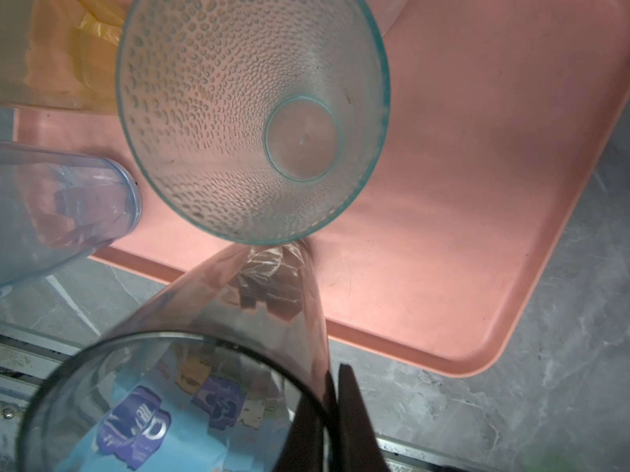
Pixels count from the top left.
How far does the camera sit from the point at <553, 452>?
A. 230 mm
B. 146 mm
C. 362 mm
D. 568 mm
A
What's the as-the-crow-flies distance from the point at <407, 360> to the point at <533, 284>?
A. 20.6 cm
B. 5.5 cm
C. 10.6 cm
C
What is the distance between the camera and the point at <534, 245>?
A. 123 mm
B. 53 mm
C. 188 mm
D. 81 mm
C
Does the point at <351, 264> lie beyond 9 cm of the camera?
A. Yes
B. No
A
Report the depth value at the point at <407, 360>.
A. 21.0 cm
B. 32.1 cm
A
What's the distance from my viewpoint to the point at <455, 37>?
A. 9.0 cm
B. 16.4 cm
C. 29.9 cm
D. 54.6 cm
B
